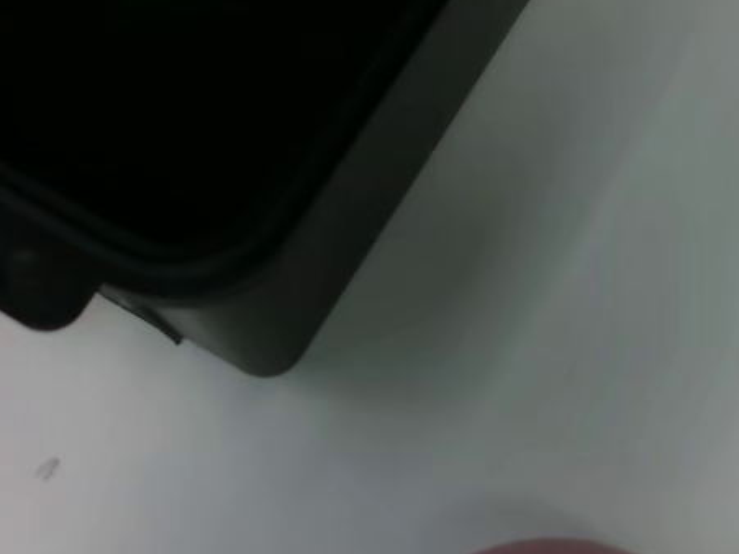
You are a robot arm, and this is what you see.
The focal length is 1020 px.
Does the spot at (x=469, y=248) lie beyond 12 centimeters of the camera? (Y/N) Y
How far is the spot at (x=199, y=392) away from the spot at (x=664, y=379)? 10.0 centimeters
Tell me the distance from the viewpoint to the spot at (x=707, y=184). 22.9 centimeters
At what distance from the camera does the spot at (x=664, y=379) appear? 21.9 centimeters
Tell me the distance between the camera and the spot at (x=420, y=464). 21.7 centimeters
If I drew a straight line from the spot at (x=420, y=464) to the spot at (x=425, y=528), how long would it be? 1.3 centimeters
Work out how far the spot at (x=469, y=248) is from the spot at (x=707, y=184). 5.3 centimeters
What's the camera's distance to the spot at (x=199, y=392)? 22.6 centimeters
